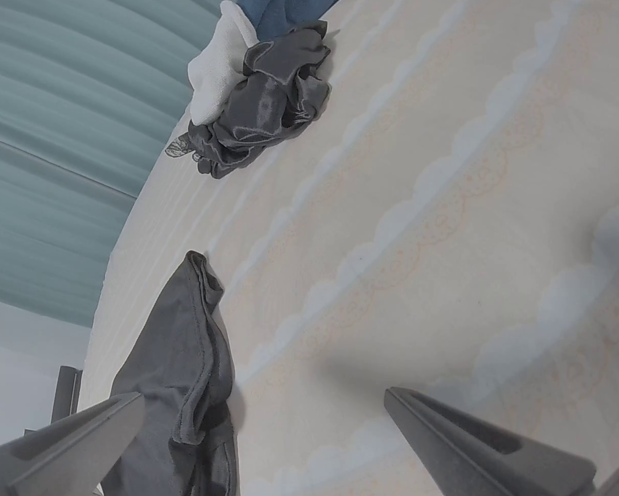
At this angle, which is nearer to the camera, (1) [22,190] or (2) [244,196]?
(2) [244,196]

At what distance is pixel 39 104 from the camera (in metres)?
0.873

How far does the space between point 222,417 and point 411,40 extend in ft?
0.987

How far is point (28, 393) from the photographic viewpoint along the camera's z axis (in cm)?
131.4

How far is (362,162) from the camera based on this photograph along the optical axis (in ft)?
0.536

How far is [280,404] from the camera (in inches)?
5.24

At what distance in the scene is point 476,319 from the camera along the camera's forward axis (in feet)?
0.297

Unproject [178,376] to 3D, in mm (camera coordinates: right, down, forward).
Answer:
(-107, 108, 187)

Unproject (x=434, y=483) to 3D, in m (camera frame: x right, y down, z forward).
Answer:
(0.052, 0.086, 0.075)

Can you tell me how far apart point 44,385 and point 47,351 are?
1.296 ft

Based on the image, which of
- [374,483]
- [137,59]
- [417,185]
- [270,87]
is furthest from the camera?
[137,59]

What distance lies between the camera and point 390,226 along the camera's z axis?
13.3 centimetres

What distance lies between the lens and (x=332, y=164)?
18.2 cm

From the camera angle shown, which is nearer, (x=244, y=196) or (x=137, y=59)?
(x=244, y=196)

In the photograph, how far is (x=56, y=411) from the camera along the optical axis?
1.286m

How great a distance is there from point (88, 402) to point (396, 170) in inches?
38.50

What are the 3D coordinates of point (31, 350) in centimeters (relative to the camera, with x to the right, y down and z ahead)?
(-237.3, 88.6, 139.1)

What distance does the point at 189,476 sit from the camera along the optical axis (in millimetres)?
119

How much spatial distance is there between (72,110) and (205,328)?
167.8 cm

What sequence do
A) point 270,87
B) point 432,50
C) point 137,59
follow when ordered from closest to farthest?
point 432,50, point 270,87, point 137,59

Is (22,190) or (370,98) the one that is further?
(22,190)

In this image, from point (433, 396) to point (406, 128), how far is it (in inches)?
5.38

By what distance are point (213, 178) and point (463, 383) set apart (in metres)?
0.362
